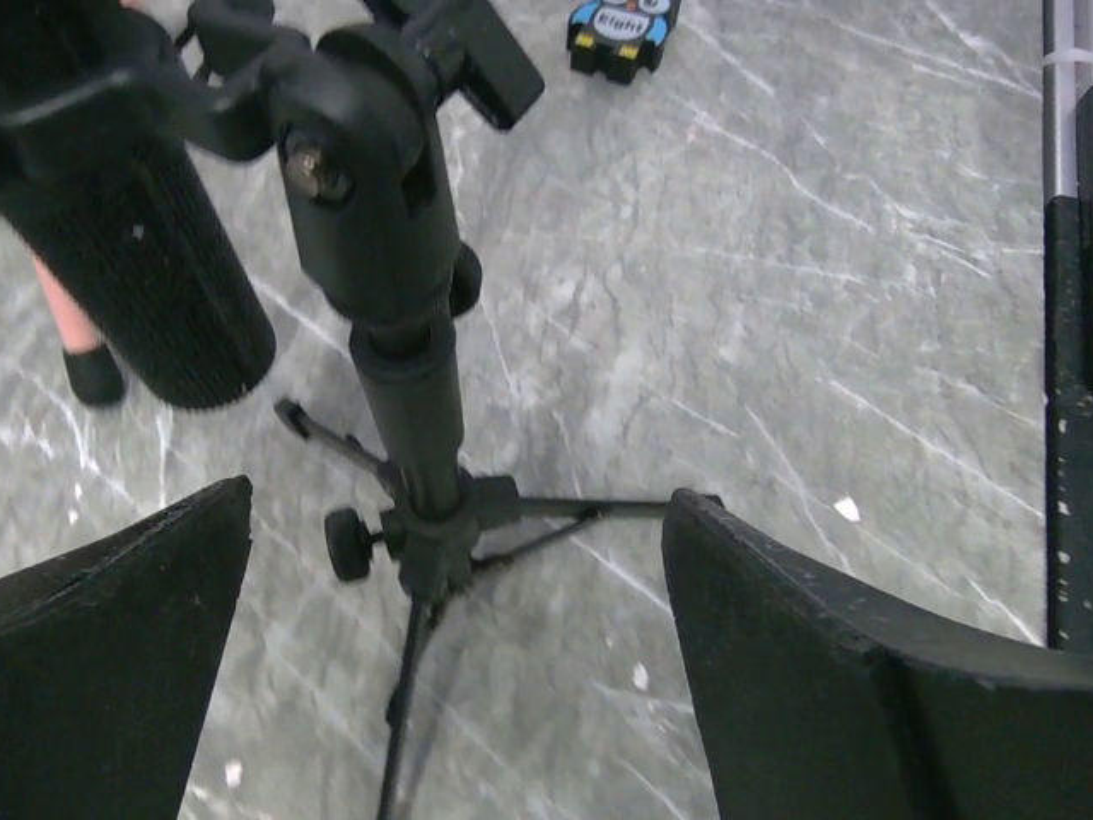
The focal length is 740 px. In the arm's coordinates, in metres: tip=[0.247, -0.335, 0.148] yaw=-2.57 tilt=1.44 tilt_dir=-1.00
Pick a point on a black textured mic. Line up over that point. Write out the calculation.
Black textured mic: pixel (116, 222)
Where the gripper would land: (483, 660)
Offset right in the picture ~ -0.065 m
Offset up in the picture ~ 0.044 m
Picture right, in the arm's axes = (cos(yaw), sin(yaw)) = (cos(-2.57), sin(-2.57)) = (-0.841, -0.541)
Picture up, in the arm's axes = (-sin(yaw), cos(yaw)) = (0.541, -0.841)
Move = offset right * picture right + offset up * picture up = -0.065 * (-0.841, -0.541) + 0.044 * (0.541, -0.841) = (0.078, -0.002) m
New position = tip + move = (0.247, -0.335) + (0.078, -0.002) = (0.325, -0.337) m
Distance to move = sqrt(0.078**2 + (-0.002)**2) = 0.078 m
Lined up before moving (within 0.02 m)? 0.078 >= 0.02, so no
